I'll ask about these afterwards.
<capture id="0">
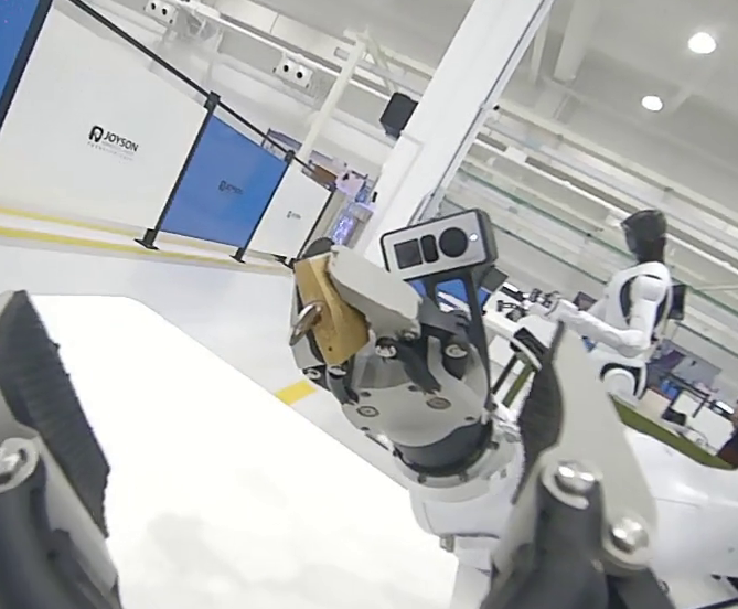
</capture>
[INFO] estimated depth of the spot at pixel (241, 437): 59.5 centimetres
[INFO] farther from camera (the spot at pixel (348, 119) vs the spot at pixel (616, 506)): the spot at pixel (348, 119)
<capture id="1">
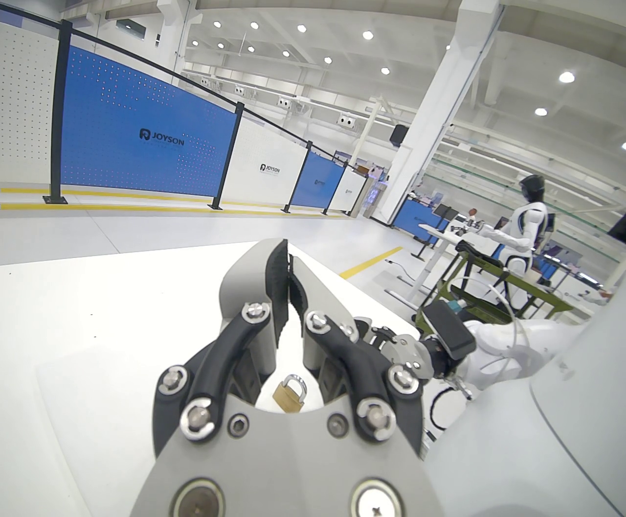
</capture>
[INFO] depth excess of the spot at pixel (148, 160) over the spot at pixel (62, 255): 76.2 centimetres
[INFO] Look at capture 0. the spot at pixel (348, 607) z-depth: 43.1 centimetres
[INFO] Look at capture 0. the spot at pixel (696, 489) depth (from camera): 43.9 centimetres
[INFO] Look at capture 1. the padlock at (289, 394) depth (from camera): 33.1 centimetres
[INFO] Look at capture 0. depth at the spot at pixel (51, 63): 239.0 centimetres
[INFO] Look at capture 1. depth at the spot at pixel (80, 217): 156.1 centimetres
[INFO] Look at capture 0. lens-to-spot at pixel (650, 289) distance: 249.1 centimetres
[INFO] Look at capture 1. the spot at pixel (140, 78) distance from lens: 162.7 centimetres
